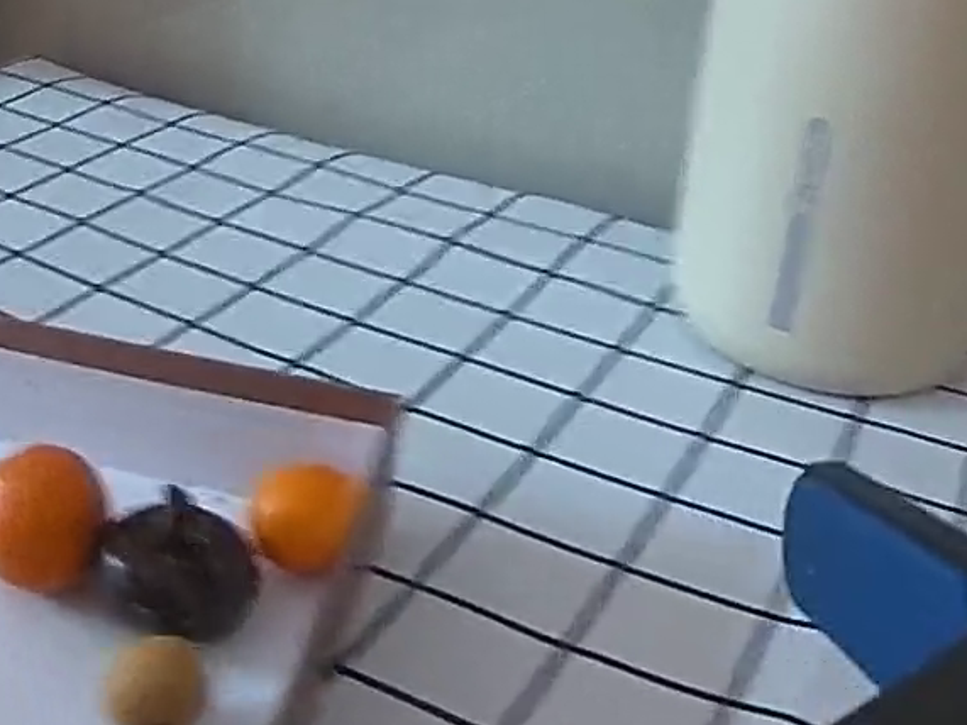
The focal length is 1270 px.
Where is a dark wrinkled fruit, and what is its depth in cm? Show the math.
Position in the image: (180, 570)
Edge pixels: (143, 509), (221, 638)
Size in the image = √((221 - 143)² + (638 - 509)²) = 151 px
True size ≈ 3.9 cm
Distance = focal length · true size / size in the image = 1270 · 3.9 / 151 = 32.8 cm
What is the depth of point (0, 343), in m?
0.382
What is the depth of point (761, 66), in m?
0.434
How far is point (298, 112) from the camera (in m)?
0.701
